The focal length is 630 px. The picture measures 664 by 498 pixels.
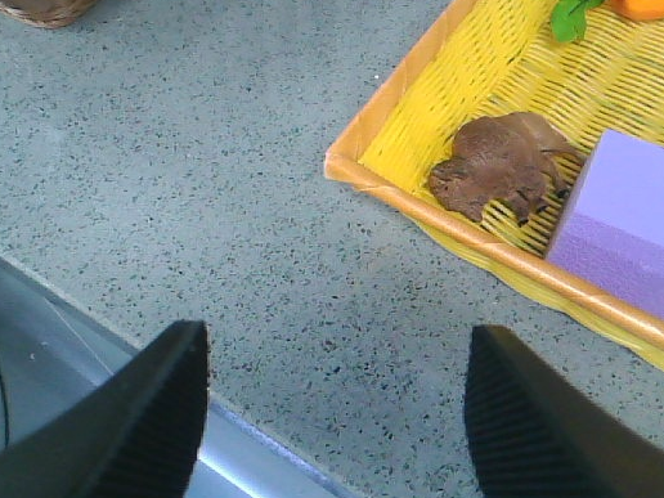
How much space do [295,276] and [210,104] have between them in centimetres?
13.2

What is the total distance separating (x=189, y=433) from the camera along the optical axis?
0.095 meters

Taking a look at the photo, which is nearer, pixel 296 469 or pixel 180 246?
pixel 296 469

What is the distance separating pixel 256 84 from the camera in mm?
406

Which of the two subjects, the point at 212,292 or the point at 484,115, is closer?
the point at 212,292

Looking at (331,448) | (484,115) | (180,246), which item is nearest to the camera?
(331,448)

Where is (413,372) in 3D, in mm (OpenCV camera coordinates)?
(40, 60, 314)

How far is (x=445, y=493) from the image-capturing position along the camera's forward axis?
0.288 m

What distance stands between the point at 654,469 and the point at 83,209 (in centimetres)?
34.3

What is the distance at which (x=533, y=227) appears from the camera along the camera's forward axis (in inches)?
13.41

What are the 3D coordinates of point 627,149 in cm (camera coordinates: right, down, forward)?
(13.9, -4.7, 29.7)

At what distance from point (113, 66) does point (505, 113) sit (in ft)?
0.824

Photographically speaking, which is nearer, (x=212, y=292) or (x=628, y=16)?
(x=212, y=292)

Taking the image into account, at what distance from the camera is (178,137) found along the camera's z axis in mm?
385

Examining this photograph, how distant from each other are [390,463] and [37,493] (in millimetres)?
248

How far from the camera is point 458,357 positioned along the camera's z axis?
109mm

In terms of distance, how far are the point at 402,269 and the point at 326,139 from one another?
0.099 metres

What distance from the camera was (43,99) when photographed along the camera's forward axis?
0.396 m

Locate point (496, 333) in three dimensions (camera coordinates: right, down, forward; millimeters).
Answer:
(28, 14, 109)

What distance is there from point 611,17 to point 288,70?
223 mm

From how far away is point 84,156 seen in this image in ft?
1.241

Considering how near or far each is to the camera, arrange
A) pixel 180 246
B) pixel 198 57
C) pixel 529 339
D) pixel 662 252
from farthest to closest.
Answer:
1. pixel 198 57
2. pixel 180 246
3. pixel 529 339
4. pixel 662 252

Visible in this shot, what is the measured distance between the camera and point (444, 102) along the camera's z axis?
34.5 centimetres
